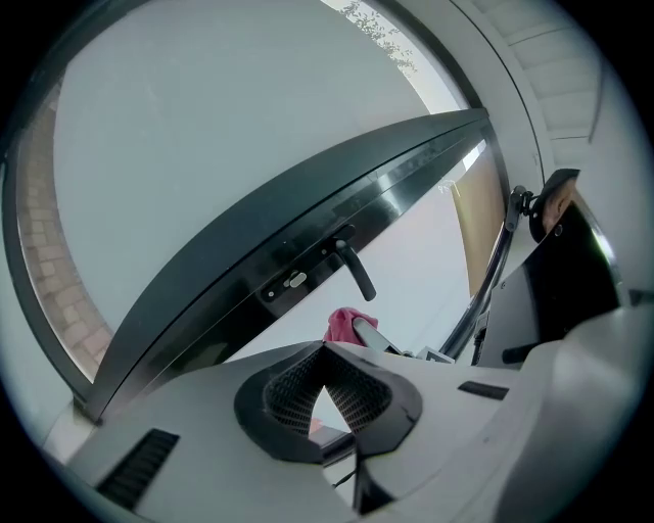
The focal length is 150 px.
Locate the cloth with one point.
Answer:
(345, 325)

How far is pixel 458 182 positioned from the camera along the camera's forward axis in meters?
0.495

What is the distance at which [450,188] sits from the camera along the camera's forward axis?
1.574 feet

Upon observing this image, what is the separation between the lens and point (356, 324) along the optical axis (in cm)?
26.4

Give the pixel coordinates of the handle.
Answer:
(354, 269)
